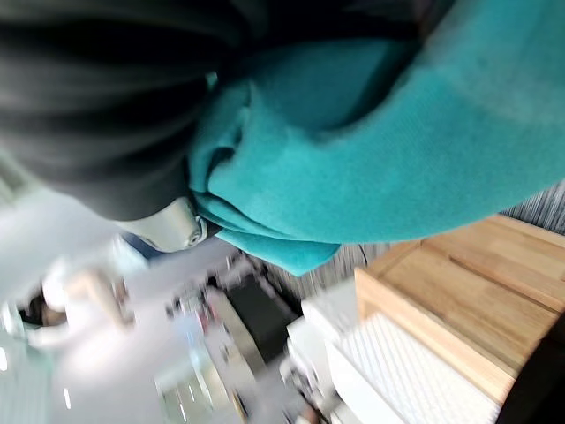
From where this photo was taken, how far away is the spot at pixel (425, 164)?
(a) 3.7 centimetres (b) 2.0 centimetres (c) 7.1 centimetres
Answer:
(c) 7.1 centimetres
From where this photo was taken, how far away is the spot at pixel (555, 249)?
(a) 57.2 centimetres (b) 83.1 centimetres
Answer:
(a) 57.2 centimetres
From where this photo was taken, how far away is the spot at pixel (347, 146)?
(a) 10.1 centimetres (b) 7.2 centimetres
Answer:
(b) 7.2 centimetres
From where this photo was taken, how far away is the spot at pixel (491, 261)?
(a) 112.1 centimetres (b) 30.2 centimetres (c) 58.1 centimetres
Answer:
(c) 58.1 centimetres
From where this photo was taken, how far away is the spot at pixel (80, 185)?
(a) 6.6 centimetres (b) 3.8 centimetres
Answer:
(a) 6.6 centimetres
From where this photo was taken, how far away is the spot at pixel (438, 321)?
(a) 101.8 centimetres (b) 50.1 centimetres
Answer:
(b) 50.1 centimetres
